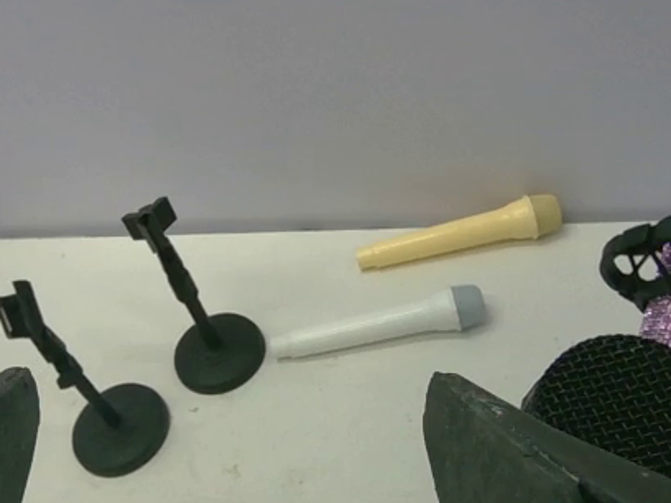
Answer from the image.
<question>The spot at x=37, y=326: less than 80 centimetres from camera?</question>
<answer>Yep.</answer>
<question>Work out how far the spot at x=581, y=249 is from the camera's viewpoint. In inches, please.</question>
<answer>It's 33.1 inches away.</answer>
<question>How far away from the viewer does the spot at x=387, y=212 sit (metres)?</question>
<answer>Roughly 0.918 metres.</answer>
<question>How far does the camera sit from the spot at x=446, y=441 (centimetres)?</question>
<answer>13.4 centimetres.</answer>
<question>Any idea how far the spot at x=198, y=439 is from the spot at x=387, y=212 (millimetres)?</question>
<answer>Just about 367 millimetres.</answer>
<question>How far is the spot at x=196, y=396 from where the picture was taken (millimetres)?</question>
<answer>Around 796 millimetres.</answer>
